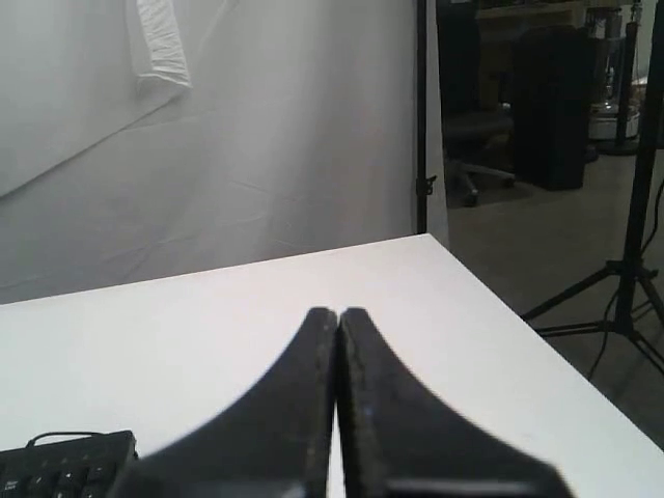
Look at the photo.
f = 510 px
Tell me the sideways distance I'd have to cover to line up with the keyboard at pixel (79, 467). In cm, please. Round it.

Left 16 centimetres.

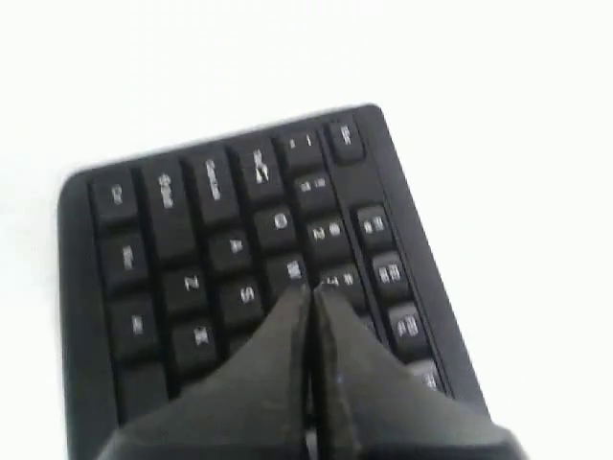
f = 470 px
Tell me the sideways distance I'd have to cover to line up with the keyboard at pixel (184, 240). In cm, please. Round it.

Left 5 centimetres.

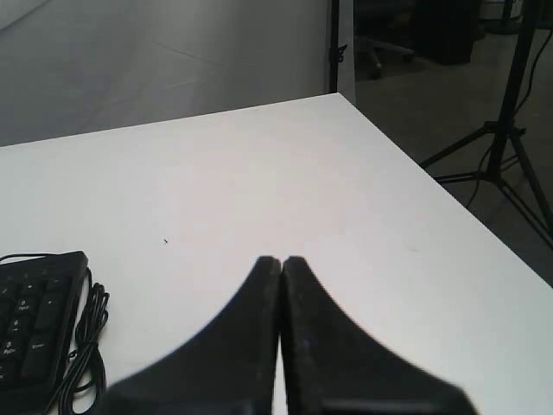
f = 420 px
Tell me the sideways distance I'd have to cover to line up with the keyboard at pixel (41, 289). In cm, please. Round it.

Left 17 centimetres.

